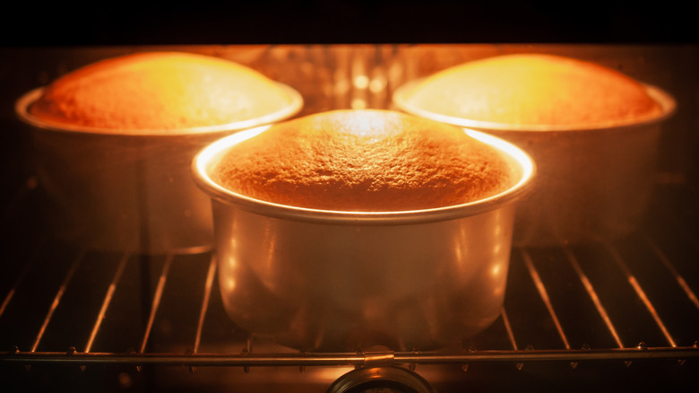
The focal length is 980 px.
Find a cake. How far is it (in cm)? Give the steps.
Position in the image: (365, 163)
Opposite edges: (220, 163), (515, 174)
Size in pixels = √((515 − 220)² + (174 − 163)²) = 295 px
Real size ≈ 15.7 cm
Depth = focal length × real size / size in pixels = 980 × 15.7 / 295 = 52.2 cm
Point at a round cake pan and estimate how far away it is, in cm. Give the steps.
Position in the image: (362, 265)
Opposite edges: (220, 262), (507, 267)
Size in pixels = √((507 − 220)² + (267 − 262)²) = 287 px
Real size ≈ 14.3 cm
Depth = focal length × real size / size in pixels = 980 × 14.3 / 287 = 48.8 cm
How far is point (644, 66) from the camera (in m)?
0.622
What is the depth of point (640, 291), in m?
0.591
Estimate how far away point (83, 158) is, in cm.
58.5
